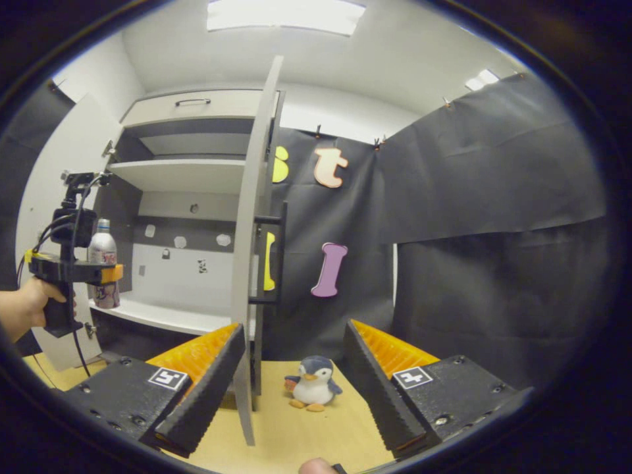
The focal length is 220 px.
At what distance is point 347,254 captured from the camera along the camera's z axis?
1.084m

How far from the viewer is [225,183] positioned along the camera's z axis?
581 millimetres

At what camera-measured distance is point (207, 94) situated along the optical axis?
0.443 m

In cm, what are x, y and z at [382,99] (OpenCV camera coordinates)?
(79.1, -170.2, 175.8)

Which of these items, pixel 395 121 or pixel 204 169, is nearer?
pixel 204 169

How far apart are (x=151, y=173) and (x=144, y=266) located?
367 mm

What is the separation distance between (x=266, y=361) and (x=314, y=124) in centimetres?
159.3

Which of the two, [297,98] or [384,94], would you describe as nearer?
[297,98]

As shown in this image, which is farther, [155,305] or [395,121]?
[395,121]

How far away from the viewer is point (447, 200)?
71.6cm

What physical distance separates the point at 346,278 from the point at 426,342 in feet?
1.843

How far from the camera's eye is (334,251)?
1.056 metres

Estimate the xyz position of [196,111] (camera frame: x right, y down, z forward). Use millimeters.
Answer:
(-328, -419, 428)

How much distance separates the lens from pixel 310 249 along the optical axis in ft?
3.307

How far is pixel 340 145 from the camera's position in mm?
1169

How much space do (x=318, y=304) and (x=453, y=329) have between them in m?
0.668

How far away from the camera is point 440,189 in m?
0.752

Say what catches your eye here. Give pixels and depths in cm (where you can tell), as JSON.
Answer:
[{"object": "toy penguin", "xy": [312, 391], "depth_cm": 48.1}, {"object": "wooden bench", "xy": [290, 434]}]
